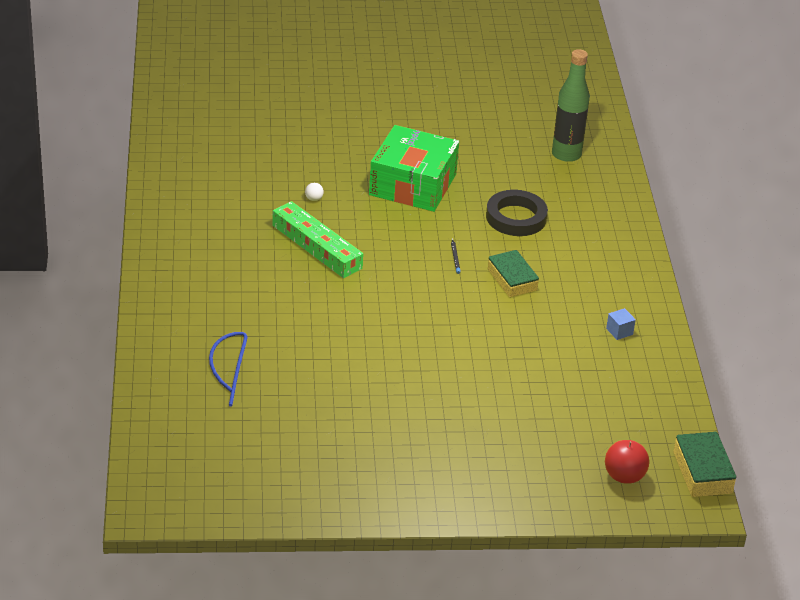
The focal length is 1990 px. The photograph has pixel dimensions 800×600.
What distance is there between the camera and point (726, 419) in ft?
14.494

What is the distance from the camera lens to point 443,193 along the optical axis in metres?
3.805

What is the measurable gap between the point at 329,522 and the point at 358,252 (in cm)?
64.6

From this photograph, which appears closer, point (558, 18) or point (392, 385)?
point (392, 385)

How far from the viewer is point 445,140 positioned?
381.7 cm

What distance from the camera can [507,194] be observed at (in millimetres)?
3788

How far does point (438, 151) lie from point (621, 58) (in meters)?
1.890

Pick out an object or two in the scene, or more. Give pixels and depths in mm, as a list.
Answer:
- bottle (572, 111): 3850 mm
- block (620, 324): 3490 mm

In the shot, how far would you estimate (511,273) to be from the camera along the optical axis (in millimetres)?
3591

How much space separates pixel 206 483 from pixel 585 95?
1.164 metres

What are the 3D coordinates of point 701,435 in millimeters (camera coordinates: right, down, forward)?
(496, 223, 3273)

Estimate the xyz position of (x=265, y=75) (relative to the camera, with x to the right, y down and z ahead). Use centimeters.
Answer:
(-27.7, -46.3, 410.3)

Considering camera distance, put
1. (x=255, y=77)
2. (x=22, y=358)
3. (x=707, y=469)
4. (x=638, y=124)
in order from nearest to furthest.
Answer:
1. (x=707, y=469)
2. (x=255, y=77)
3. (x=22, y=358)
4. (x=638, y=124)

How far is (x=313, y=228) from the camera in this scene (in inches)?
143.74

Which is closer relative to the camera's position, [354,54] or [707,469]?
[707,469]

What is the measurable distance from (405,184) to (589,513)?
0.857 meters

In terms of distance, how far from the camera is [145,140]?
153.57 inches

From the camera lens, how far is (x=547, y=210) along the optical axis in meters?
3.755
